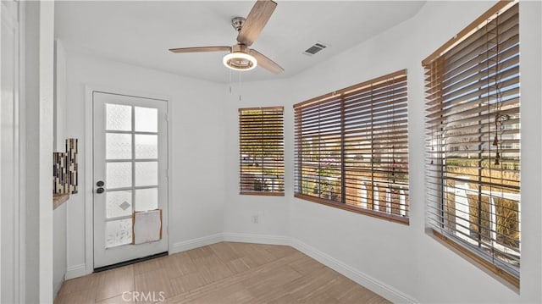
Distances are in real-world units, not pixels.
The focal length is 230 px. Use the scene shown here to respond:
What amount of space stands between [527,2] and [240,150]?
3090 mm

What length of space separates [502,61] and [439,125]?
22.5 inches

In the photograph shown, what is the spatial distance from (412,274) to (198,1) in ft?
9.01

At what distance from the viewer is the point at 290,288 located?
2.37 m

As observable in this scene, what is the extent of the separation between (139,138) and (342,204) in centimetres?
262

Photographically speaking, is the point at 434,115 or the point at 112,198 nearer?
the point at 434,115

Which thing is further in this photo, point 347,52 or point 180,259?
point 180,259

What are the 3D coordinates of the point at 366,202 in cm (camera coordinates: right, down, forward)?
(98, 52, 240)

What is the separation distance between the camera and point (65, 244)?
2.49m

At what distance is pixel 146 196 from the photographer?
9.96 feet

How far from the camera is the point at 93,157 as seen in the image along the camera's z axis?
8.83 ft

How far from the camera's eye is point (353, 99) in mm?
2506

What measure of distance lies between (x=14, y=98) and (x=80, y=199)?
2.12 m

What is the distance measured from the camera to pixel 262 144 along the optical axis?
3.48 m

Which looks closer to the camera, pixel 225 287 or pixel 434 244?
pixel 434 244

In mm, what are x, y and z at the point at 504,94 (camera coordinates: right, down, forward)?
(1150, -284, 1153)

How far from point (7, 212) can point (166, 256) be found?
251cm

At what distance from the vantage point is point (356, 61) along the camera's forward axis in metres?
2.46

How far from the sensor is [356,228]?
2.46 meters

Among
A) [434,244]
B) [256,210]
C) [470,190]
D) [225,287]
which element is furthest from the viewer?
[256,210]

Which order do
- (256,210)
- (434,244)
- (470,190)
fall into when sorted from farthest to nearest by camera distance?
1. (256,210)
2. (434,244)
3. (470,190)

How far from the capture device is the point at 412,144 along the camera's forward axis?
1961mm

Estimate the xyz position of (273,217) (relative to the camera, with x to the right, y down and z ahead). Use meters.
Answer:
(0.04, 0.97, 3.47)
